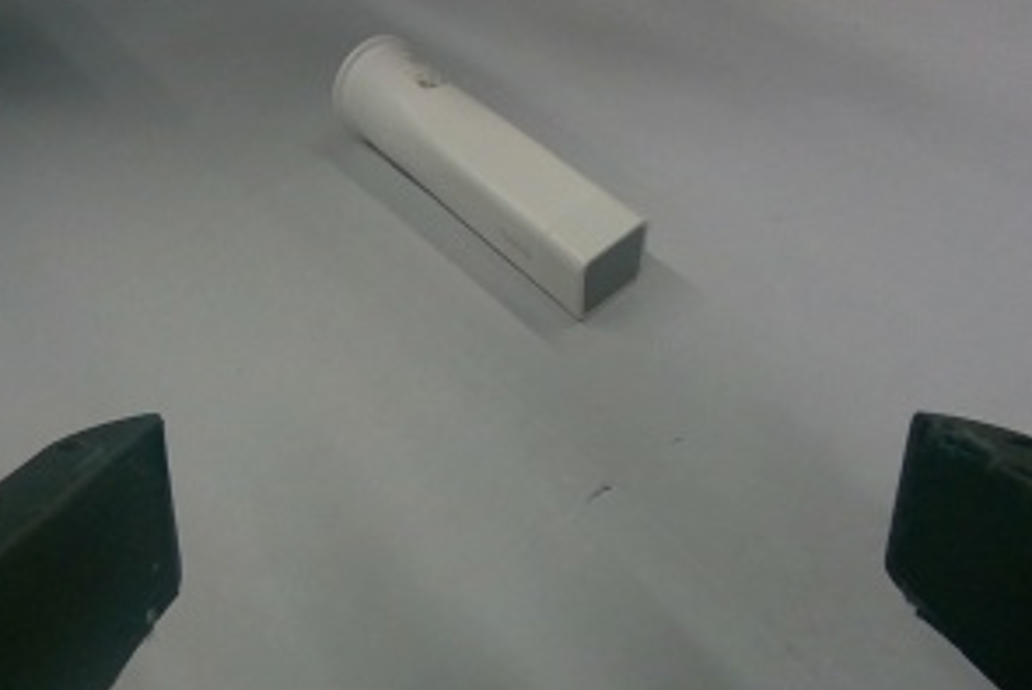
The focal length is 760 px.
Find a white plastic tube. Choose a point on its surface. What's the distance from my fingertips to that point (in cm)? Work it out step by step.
Where the fingertips would meet: pixel (523, 438), depth ≈ 11.2 cm
White plastic tube: pixel (543, 215), depth ≈ 15.9 cm
Ahead = object depth - fingertip depth = 15.9 - 11.2 = 4.7 cm
Right of the fingertips ≈ 0.8 cm
Down from the fingertips ≈ -4.4 cm
Straight-line distance = sqrt(ahead^2 + right^2 + down^2) = sqrt(4.7^2 + 0.8^2 + (-4.4)^2) = 6.5 cm
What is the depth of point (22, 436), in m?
0.171
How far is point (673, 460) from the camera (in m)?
0.148
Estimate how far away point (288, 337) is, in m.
0.177
